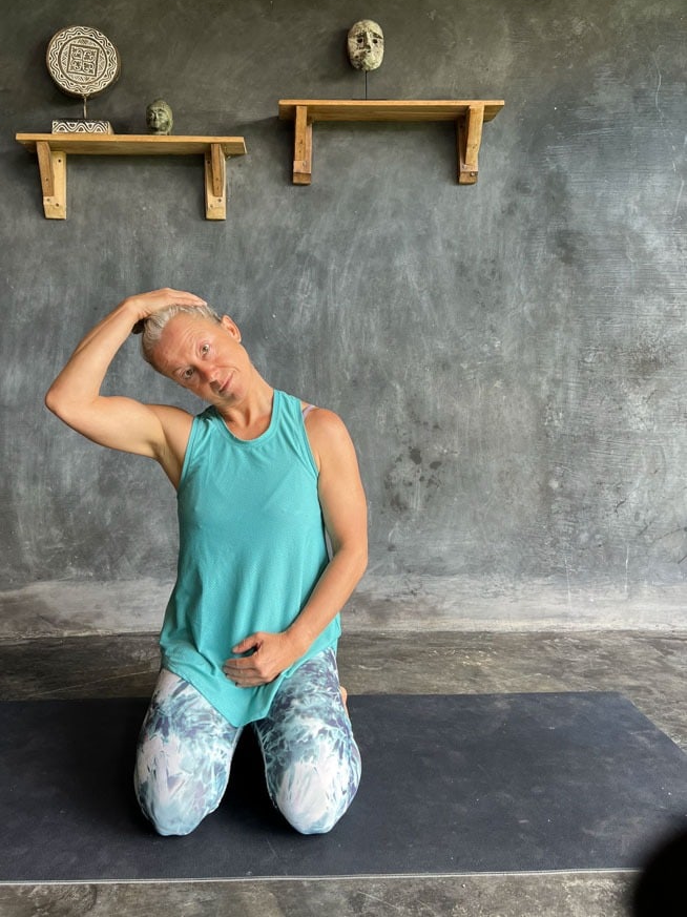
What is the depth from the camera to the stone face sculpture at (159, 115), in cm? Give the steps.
Edges: (159, 99), (159, 135)
True size parallel to the image plane ≈ 13.8 cm
Apparent size = 135 − 99 = 36 px
Focal length ≈ 820 px
Depth = focal length × true size ÷ apparent size = 820 × 13.8 ÷ 36 = 314.3 cm
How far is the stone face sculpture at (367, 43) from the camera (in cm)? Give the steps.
Edges: (365, 19), (365, 73)
True size parallel to the image plane ≈ 20.6 cm
Apparent size = 73 − 19 = 54 px
Depth = focal length × true size ÷ apparent size = 820 × 20.6 ÷ 54 = 312.8 cm
